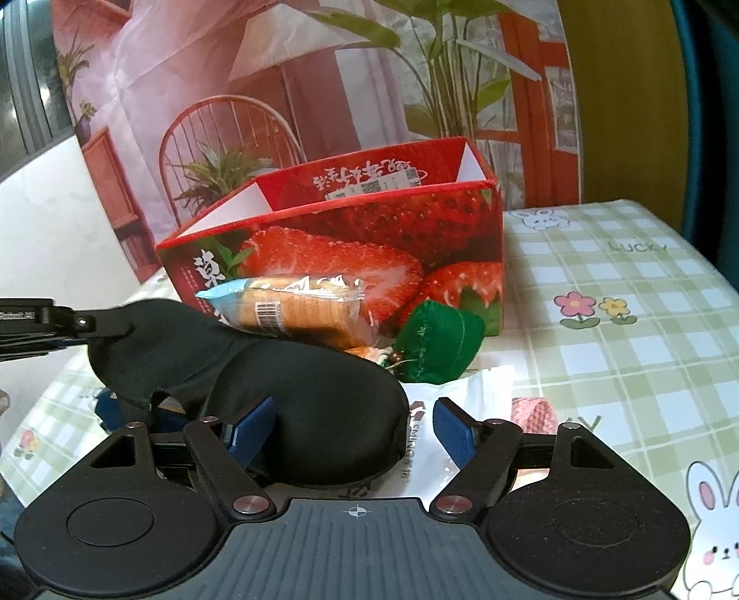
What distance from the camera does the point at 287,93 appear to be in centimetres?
52.5

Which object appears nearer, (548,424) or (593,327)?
(548,424)

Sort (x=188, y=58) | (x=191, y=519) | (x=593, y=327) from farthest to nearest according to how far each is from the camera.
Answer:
(x=188, y=58)
(x=593, y=327)
(x=191, y=519)

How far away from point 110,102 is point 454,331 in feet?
3.253

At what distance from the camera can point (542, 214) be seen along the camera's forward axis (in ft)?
1.456

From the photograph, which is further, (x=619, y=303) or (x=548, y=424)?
(x=619, y=303)

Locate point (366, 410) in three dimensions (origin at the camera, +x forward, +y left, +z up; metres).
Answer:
(0.139, -0.004, -0.036)

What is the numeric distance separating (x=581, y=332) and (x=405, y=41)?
505mm

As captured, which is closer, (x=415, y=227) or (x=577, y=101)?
(x=415, y=227)

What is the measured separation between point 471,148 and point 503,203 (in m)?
0.252

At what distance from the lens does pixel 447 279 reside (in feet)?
0.808

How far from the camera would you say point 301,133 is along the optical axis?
57.3 centimetres

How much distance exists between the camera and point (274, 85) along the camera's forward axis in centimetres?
51.8

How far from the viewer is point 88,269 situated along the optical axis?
92.5cm

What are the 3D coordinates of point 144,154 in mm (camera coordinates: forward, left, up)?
(681, 536, 427)

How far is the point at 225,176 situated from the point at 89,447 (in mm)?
609

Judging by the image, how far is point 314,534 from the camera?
0.050m

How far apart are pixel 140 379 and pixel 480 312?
23.6 centimetres

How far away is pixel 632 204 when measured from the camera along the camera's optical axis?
0.409 meters

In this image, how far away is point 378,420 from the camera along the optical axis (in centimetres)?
13.6

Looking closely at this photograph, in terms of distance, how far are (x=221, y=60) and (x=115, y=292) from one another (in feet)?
2.924

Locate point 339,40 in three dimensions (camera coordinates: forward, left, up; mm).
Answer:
(438, 27, 475)

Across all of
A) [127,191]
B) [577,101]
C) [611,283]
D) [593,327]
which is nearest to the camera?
[593,327]
